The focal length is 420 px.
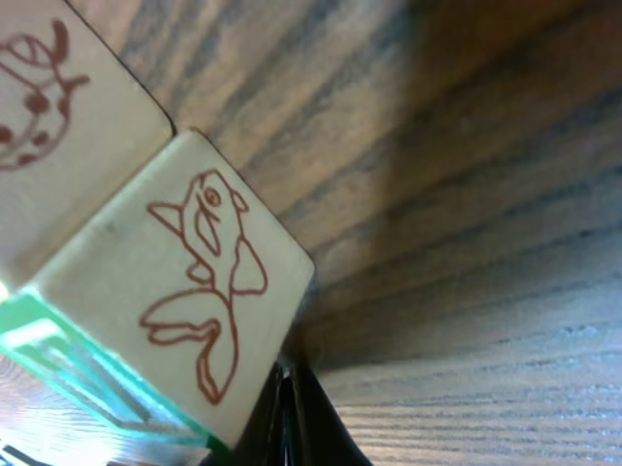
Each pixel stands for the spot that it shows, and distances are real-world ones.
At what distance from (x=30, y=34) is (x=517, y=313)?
0.074 m

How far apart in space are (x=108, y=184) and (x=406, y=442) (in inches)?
3.65

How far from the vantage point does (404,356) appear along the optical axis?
0.262 feet

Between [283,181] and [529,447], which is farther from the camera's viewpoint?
[529,447]

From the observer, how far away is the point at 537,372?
7.0cm

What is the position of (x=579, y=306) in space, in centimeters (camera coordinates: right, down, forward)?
(3.6, 1.0, 5.8)

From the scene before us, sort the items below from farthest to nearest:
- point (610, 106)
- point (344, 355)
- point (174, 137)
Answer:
1. point (344, 355)
2. point (174, 137)
3. point (610, 106)

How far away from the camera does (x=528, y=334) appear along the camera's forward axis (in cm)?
6.5

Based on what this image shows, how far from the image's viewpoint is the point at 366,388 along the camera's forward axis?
0.308ft

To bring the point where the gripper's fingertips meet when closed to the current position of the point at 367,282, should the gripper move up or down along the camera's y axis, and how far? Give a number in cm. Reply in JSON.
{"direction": "up", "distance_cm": 2.6}

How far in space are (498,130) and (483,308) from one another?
3.0 centimetres

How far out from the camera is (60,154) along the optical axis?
0.156 ft

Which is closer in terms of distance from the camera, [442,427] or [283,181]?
[283,181]

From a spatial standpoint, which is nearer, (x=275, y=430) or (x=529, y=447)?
(x=275, y=430)

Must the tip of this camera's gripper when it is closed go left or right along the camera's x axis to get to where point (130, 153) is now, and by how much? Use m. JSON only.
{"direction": "left", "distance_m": 0.017}

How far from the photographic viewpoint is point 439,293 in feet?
0.214

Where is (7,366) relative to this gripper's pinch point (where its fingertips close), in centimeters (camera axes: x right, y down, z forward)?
(-15.8, 3.8, 12.0)

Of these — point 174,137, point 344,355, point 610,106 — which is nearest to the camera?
point 610,106

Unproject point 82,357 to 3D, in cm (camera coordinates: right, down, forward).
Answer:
(-2.8, 1.5, 4.9)

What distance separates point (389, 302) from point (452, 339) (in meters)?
0.013

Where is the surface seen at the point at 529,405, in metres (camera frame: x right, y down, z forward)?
(0.039, 0.031, 0.077)

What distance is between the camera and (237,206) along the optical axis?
0.061 meters

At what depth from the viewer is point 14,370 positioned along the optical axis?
0.699 feet

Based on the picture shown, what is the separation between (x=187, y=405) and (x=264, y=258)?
0.90 inches

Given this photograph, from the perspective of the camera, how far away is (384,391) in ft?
0.302

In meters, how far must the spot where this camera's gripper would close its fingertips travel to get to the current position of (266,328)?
0.040
